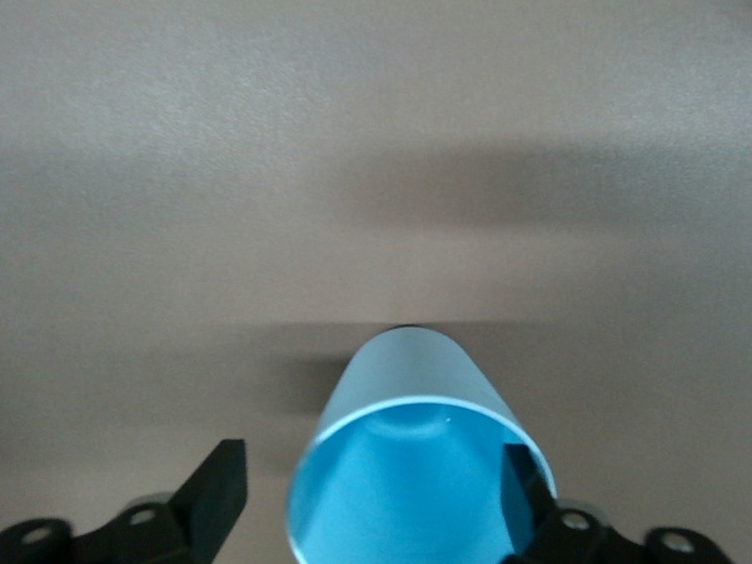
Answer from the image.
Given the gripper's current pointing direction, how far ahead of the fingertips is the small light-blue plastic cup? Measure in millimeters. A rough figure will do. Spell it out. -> Twenty-one millimetres.
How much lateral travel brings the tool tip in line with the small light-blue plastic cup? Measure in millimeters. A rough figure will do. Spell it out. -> Seven millimetres to the right.
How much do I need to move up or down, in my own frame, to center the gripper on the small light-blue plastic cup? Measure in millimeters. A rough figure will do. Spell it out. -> Twenty-two millimetres down.
